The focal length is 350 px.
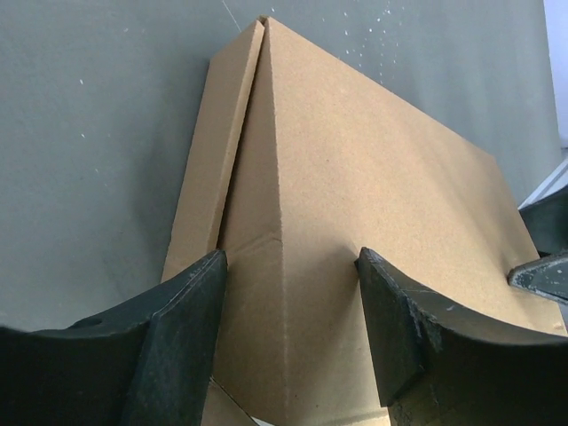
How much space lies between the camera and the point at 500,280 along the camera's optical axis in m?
0.222

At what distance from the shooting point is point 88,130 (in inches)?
7.14

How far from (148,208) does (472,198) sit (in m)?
0.210

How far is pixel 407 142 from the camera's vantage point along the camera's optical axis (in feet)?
0.676

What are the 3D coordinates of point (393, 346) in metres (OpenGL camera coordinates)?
(0.030, -0.037, -0.097)

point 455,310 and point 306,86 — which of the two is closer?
point 455,310

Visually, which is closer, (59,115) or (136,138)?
(59,115)

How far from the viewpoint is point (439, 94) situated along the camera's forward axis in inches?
14.39

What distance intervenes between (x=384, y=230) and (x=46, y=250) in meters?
0.169

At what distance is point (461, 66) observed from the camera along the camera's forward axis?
38.9cm

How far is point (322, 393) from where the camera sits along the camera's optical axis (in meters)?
0.115

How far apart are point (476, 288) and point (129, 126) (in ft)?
0.714

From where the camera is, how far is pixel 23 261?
0.168 meters

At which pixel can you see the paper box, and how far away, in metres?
[382, 177], 0.177 metres

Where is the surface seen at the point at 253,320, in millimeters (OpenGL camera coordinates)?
(-13, -39, -126)

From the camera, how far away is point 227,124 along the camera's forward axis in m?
0.164

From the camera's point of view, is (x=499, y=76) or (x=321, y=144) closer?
(x=321, y=144)

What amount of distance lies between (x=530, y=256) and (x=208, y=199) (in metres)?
0.255
